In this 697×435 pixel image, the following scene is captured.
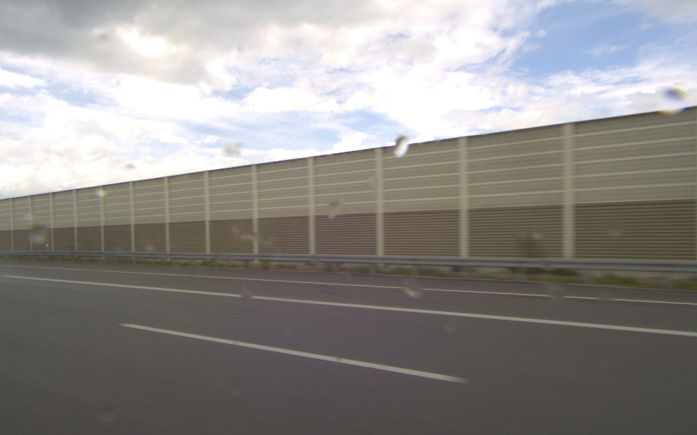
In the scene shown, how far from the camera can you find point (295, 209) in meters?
23.3

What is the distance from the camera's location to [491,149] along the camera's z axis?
59.6 feet

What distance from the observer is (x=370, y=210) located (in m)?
21.0

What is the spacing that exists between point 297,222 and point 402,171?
6378 mm

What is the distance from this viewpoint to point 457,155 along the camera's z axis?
61.9 ft

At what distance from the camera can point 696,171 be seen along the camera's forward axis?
14807 mm

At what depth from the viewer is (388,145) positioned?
20.3 m

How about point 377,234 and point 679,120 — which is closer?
point 679,120

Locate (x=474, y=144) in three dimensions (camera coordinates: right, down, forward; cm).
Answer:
(538, -298, 1847)

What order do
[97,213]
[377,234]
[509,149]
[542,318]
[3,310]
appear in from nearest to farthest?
[542,318] → [3,310] → [509,149] → [377,234] → [97,213]

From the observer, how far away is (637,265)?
508 inches

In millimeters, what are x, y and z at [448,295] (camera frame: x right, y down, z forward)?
(2592, 1958, 11013)

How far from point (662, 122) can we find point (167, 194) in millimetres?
27059

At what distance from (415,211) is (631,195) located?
8.15 m

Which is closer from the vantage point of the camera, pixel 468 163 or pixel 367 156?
pixel 468 163

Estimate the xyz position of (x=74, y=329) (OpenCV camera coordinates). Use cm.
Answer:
(-459, 181, 689)

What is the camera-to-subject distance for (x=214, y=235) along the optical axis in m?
26.2

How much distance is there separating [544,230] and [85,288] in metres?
16.5

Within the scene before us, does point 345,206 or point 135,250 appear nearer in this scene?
point 345,206

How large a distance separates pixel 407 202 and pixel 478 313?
11806mm

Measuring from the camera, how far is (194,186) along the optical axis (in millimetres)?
27462

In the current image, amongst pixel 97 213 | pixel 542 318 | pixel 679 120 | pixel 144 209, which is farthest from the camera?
pixel 97 213

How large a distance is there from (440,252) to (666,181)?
27.5ft
